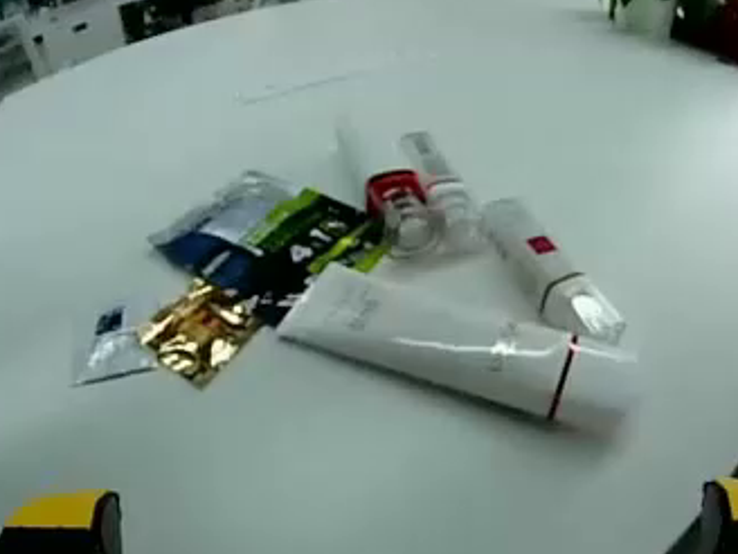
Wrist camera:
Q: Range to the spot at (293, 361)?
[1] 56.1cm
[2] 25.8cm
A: 2
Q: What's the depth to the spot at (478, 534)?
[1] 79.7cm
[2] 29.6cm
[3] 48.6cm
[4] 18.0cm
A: 4
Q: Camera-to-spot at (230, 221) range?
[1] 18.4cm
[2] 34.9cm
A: 2
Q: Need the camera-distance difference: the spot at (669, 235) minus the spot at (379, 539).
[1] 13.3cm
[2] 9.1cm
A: 1
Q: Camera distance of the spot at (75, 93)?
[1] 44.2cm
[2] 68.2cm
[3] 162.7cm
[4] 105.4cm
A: 2
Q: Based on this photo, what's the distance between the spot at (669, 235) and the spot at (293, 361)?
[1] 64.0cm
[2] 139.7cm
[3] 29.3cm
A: 3
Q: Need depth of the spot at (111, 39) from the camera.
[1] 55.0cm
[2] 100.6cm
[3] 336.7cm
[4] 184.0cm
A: 4
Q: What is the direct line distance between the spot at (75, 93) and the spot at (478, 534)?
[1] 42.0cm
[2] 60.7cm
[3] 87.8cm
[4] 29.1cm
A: 3
